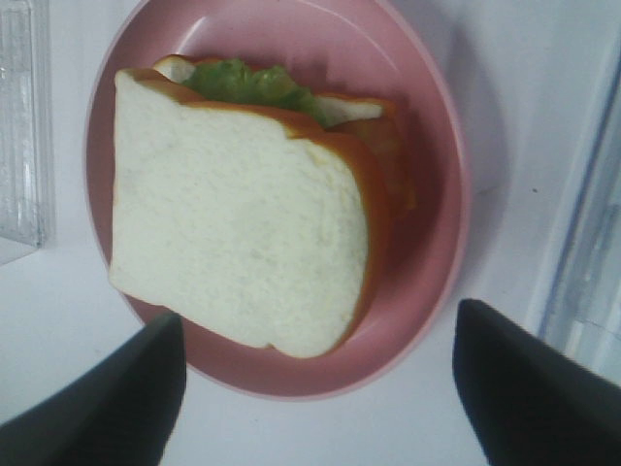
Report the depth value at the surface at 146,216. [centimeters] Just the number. 21.4
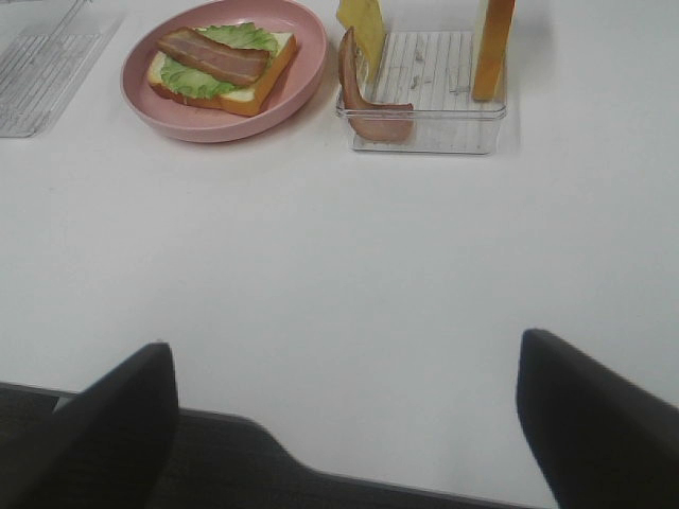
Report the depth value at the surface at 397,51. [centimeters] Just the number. 53.6
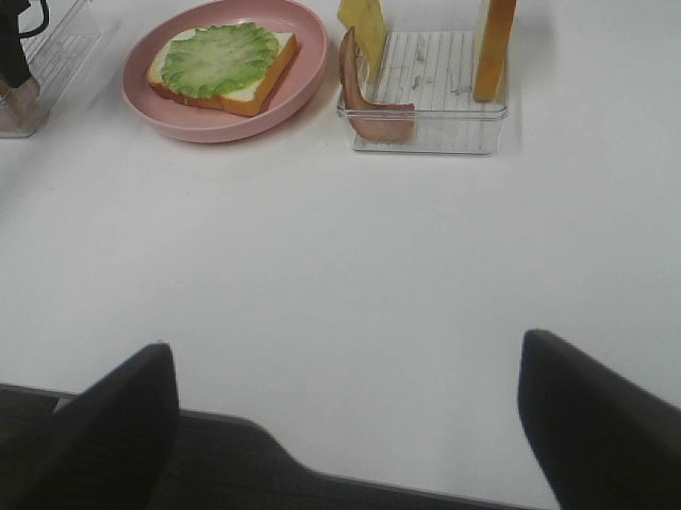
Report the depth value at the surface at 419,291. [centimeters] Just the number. 37.3
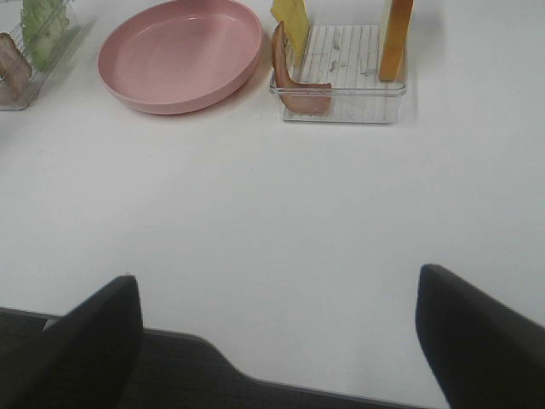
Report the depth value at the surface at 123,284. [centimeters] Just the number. 10.9
